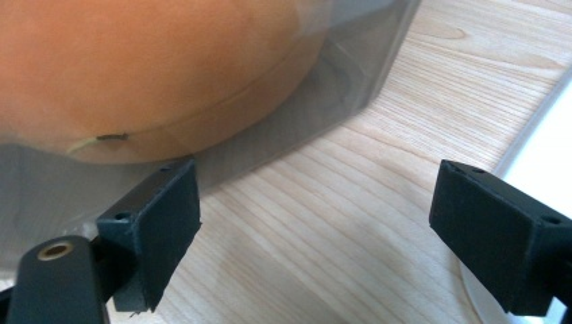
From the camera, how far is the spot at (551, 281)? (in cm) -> Maybe 6.1 cm.
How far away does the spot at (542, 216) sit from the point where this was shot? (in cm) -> Close to 6.1 cm.
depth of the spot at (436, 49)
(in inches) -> Depth: 6.8 in.
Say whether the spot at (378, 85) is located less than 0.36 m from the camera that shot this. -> Yep.
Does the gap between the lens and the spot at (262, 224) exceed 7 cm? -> Yep.
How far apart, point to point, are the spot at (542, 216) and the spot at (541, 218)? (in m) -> Roughly 0.001 m.
